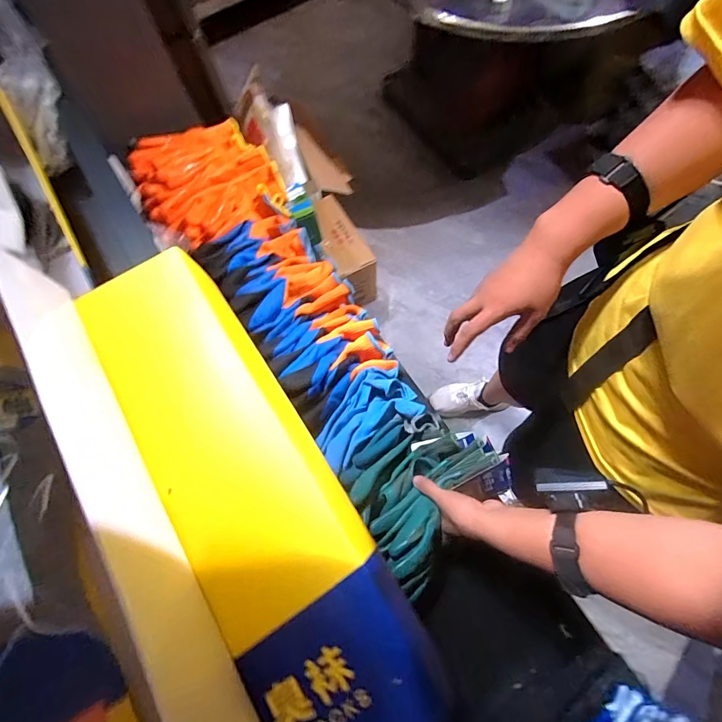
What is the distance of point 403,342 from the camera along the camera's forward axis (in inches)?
55.93

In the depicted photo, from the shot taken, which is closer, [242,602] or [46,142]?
[242,602]

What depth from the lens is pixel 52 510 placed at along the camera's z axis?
0.173 metres

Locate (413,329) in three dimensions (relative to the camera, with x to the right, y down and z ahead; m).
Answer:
(0.200, -0.121, 1.436)

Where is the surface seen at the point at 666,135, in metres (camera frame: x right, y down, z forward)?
(0.287, -0.211, 0.353)

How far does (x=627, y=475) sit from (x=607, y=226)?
29.0 cm

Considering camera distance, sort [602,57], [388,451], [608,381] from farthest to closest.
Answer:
1. [602,57]
2. [388,451]
3. [608,381]

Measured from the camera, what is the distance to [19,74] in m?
0.354

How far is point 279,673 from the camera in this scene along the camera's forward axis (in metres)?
0.156

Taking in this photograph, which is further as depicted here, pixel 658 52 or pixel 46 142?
pixel 658 52

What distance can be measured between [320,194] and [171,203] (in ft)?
2.477

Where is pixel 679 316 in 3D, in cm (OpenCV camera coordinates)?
(25.6, -3.6, 30.2)

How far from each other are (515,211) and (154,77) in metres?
1.339

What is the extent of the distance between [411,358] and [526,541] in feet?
3.351

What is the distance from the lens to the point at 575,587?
14.42 inches

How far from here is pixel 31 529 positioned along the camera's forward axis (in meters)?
0.166

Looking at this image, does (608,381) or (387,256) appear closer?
(608,381)

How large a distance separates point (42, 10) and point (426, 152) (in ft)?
4.600

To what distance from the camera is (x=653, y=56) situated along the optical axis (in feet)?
4.339

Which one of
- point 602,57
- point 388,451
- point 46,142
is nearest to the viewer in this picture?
point 46,142

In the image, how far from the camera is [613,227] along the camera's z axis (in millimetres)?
392

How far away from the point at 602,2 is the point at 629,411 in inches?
49.83

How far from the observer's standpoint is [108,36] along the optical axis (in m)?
0.666
